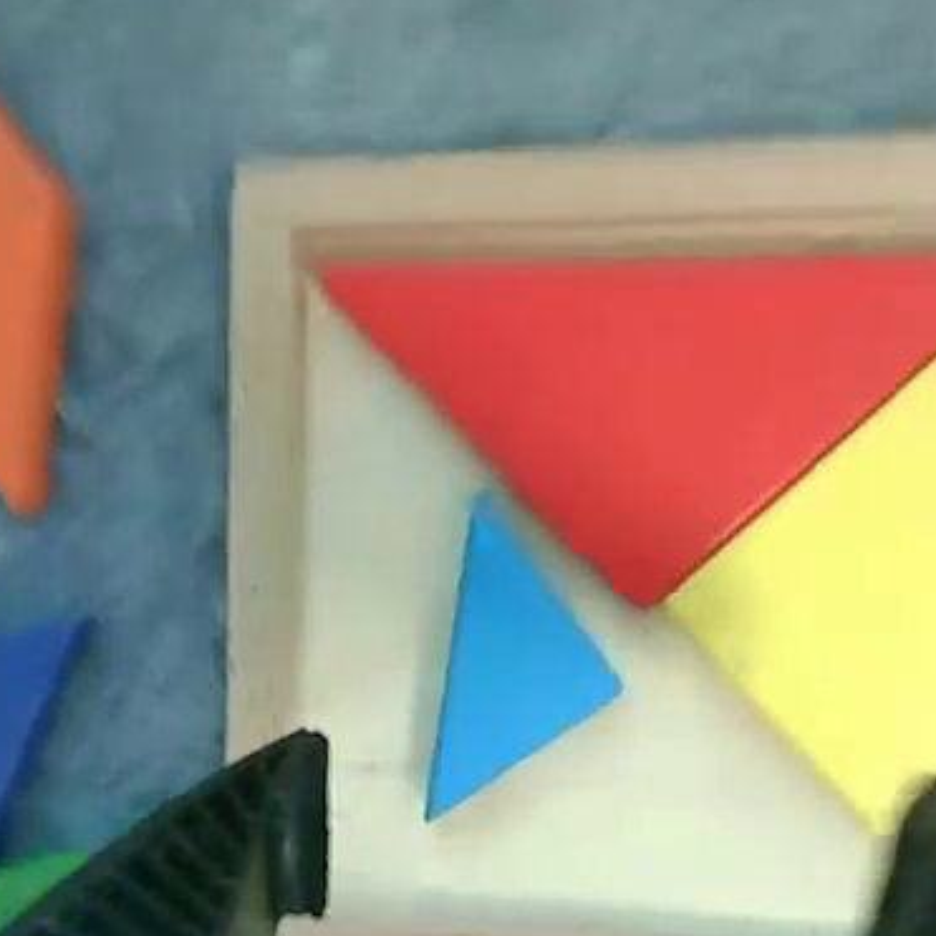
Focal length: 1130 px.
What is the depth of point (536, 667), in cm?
16.0
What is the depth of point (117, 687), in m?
0.182
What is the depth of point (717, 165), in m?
0.151
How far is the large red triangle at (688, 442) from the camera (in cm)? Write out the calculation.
Actual span: about 4.1 cm
Edges: (682, 260), (693, 571)
Span in the image = sqrt((693 - 682)^2 + (571 - 260)^2) = 311 px
Distance from the camera = focal length * actual span / span in the image = 1130 * 4.1 / 311 = 14.9 cm
